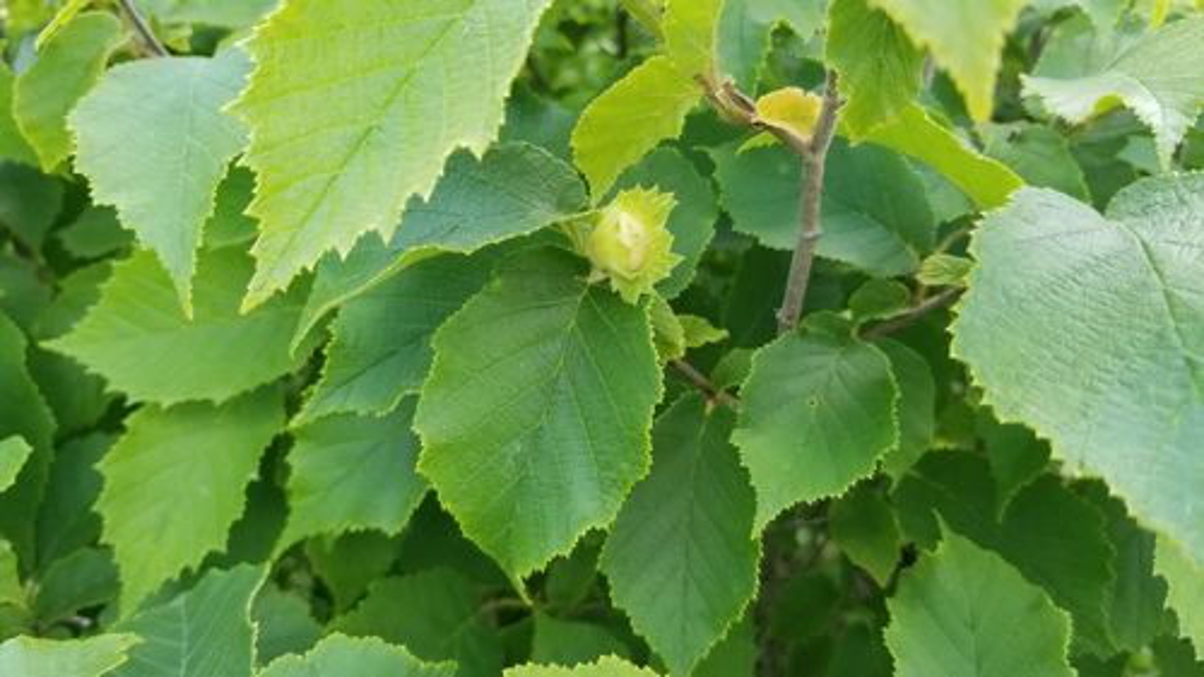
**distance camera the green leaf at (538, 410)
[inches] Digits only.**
19.9

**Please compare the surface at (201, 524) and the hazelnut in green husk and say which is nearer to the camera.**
hazelnut in green husk

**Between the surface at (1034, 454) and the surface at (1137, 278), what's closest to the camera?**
surface at (1137, 278)

